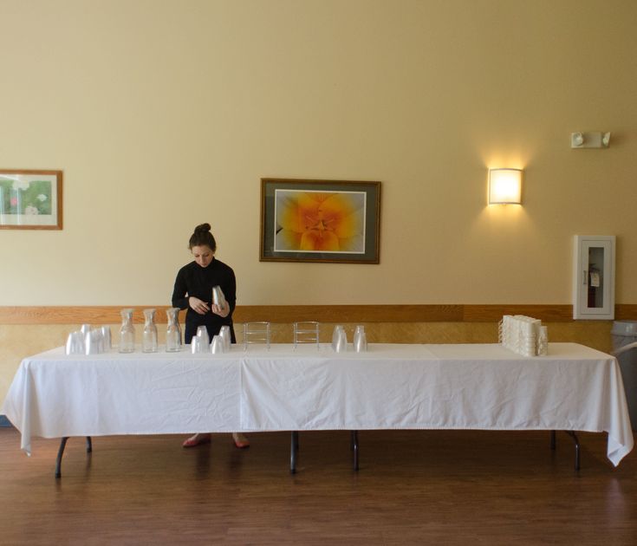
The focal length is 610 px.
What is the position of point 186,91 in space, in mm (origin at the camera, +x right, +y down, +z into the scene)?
(-1011, -1393, 4645)

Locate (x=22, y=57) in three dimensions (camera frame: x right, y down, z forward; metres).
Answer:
(-2.23, -1.62, 4.55)

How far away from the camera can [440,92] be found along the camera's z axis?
478cm

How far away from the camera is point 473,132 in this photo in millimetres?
4820

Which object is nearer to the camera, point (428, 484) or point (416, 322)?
point (428, 484)

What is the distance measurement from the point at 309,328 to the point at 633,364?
2545mm

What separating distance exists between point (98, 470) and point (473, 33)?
13.7 ft

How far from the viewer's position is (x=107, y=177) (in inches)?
182

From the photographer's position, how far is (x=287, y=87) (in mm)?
4691

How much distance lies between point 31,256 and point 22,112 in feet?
3.56

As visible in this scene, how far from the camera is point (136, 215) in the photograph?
4.65m

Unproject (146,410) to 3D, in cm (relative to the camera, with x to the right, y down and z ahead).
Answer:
(-100, 80, 351)

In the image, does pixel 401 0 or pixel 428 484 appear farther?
pixel 401 0

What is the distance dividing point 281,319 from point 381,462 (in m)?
1.41

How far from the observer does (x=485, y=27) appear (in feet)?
15.7

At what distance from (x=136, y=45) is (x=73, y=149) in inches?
36.5

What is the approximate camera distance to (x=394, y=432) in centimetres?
454

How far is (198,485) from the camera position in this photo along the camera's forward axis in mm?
3471

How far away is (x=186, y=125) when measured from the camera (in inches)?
183

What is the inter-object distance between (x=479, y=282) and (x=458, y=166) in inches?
37.3

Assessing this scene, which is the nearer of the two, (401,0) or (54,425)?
(54,425)
